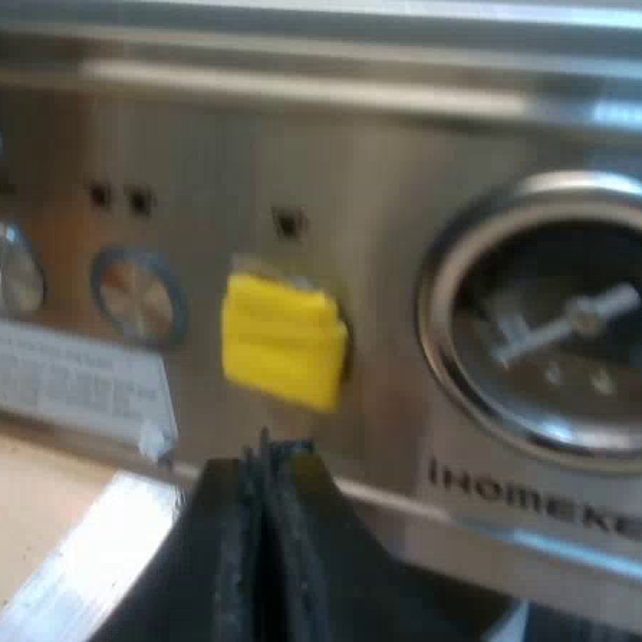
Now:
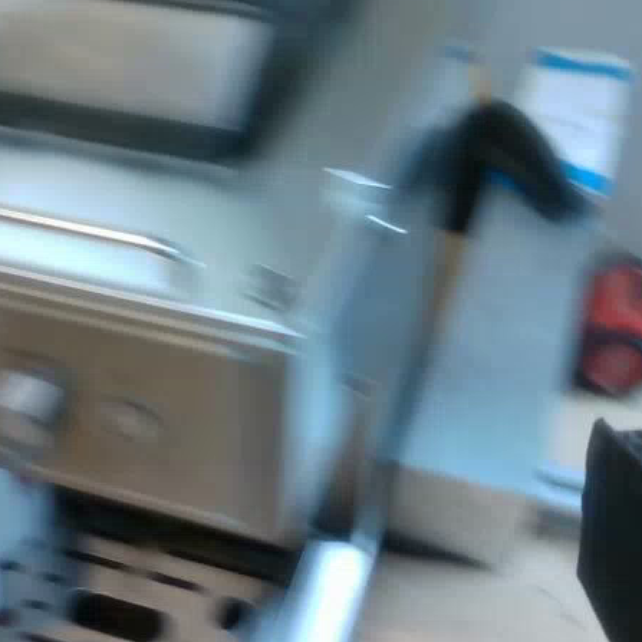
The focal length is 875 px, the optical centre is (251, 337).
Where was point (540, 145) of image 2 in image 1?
out of view
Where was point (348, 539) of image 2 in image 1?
out of view
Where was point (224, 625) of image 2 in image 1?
out of view
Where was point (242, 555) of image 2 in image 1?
out of view
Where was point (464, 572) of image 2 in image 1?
out of view
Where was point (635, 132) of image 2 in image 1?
out of view
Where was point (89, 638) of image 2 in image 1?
out of view
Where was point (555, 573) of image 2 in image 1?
out of view
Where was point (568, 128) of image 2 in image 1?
out of view
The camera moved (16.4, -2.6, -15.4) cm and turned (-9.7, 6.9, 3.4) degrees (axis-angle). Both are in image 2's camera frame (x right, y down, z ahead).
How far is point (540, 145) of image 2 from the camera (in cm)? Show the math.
Same point in image 1: out of view, so can't triangulate
Estimated depth ≈ 62.6 cm
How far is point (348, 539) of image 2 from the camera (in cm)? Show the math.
Same point in image 1: out of view, so can't triangulate
Estimated depth ≈ 46.0 cm
